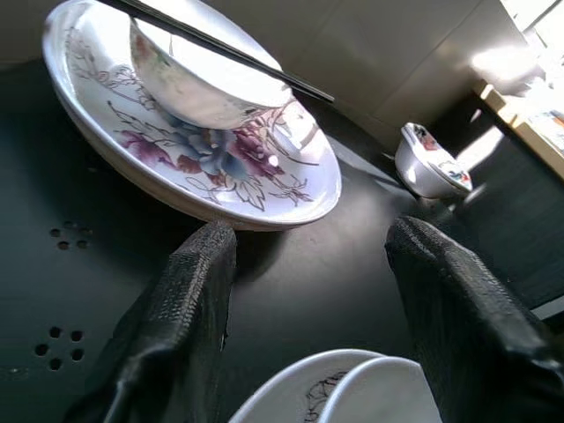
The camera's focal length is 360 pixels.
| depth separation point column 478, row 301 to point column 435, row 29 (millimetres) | 462 |
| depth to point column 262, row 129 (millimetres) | 311 |
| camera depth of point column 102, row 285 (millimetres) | 152 |
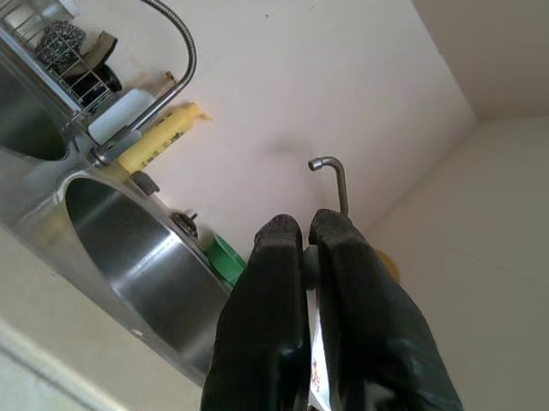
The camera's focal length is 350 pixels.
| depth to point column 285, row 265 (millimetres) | 68 |
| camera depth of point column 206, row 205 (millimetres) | 754 |
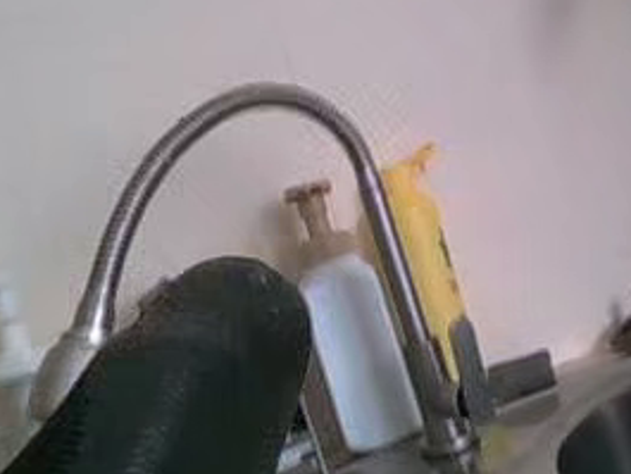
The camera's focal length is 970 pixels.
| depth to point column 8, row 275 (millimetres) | 698 |
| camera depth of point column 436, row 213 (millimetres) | 717 |
